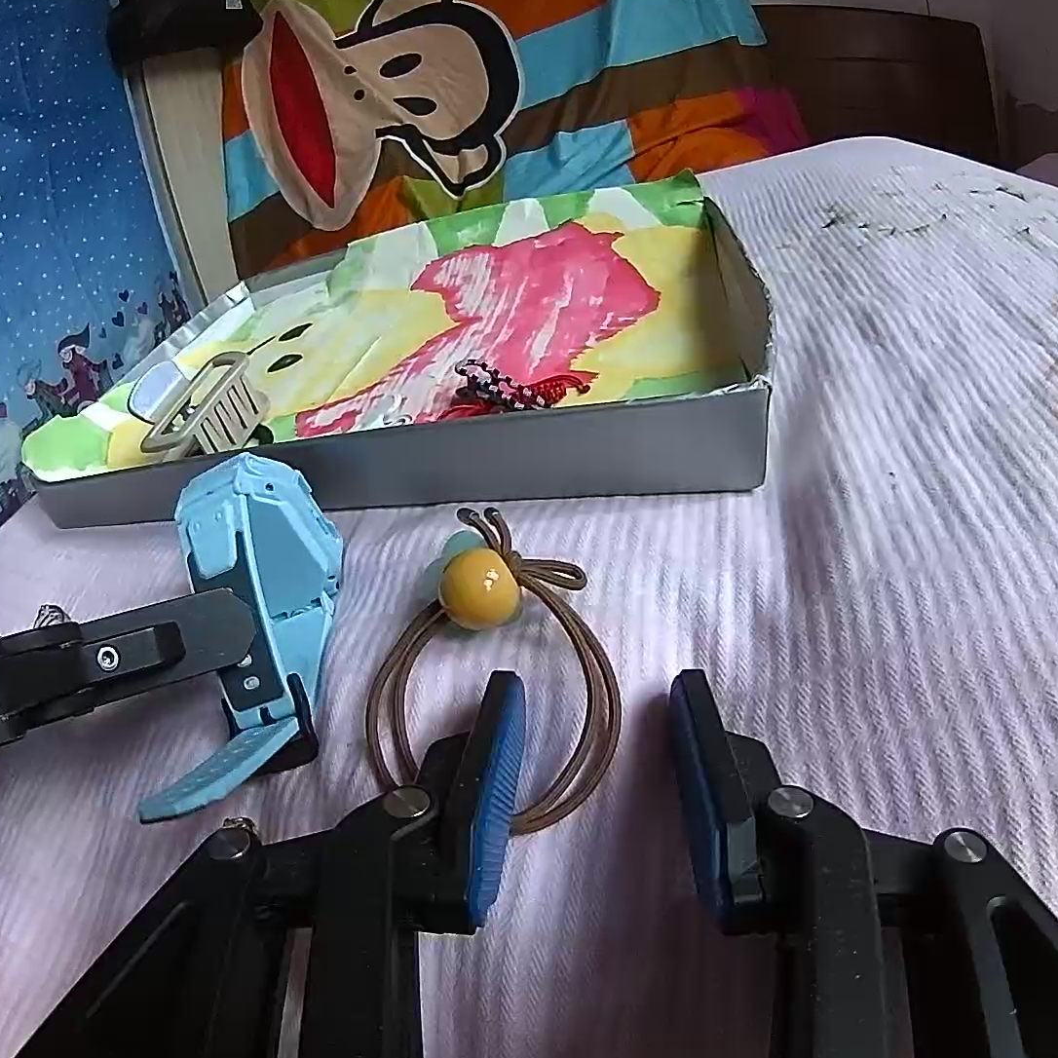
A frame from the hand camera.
### Which side of the frame, left or right, would you cut away to lose the watch while keeping the yellow bead at [476, 585]?
Left

### If you cut out the watch and the yellow bead at [476, 585] and pasted them in a row reversing their left-to-right order, which would be leftmost, the yellow bead at [476, 585] or the watch?
The yellow bead

